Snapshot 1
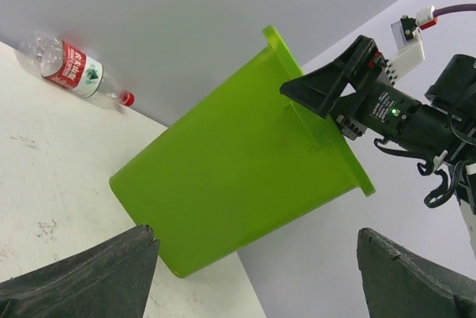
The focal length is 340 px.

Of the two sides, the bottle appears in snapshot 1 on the left.
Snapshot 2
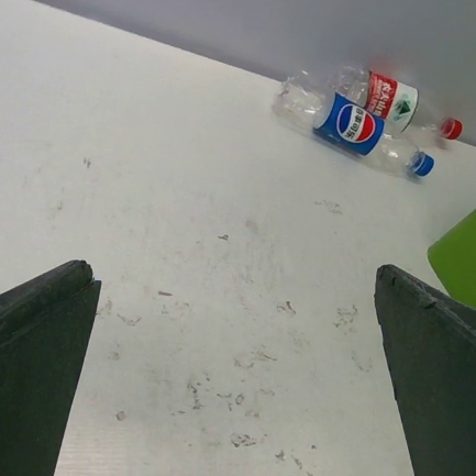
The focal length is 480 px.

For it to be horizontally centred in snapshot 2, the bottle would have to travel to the left.
